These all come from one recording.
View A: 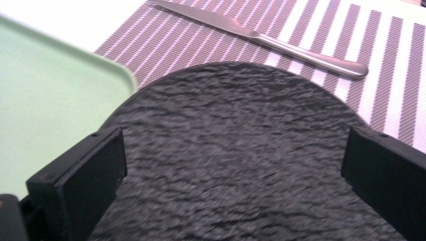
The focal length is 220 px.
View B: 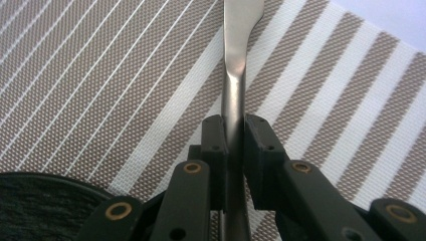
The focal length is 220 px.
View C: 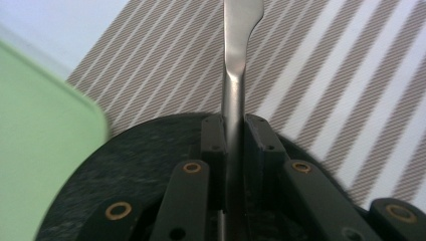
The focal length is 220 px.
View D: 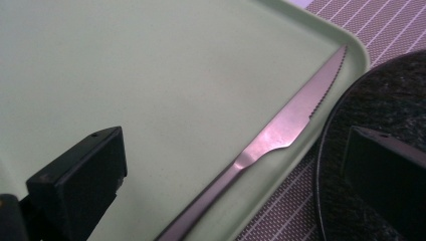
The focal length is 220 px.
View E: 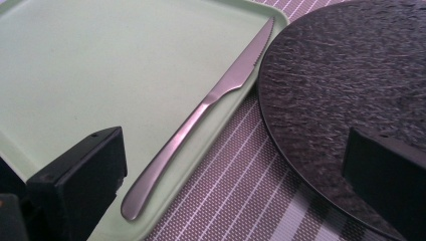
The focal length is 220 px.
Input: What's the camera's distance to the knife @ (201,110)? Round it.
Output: around 19 centimetres
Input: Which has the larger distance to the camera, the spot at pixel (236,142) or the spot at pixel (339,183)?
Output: the spot at pixel (236,142)
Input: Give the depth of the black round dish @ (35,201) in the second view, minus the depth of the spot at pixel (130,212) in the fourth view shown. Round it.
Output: -5 centimetres
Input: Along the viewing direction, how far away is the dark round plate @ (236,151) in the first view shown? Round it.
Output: around 15 centimetres
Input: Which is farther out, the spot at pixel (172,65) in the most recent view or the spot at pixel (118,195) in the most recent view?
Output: the spot at pixel (172,65) in the most recent view
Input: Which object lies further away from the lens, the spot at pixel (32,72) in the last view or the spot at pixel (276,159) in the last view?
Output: the spot at pixel (32,72) in the last view
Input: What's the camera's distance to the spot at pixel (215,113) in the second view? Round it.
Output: around 12 centimetres
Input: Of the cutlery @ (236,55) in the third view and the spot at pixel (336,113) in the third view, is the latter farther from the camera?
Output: yes
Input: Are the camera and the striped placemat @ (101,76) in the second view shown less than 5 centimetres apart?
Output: no
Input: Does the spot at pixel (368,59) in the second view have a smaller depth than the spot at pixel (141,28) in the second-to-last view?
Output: yes
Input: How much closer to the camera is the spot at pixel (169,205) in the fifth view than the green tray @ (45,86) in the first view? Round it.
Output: 4 centimetres
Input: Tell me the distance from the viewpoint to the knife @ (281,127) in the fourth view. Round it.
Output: around 16 centimetres
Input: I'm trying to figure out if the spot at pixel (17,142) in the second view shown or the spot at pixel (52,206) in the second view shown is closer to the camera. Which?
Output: the spot at pixel (52,206) in the second view shown
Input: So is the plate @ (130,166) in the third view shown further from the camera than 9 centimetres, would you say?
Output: yes
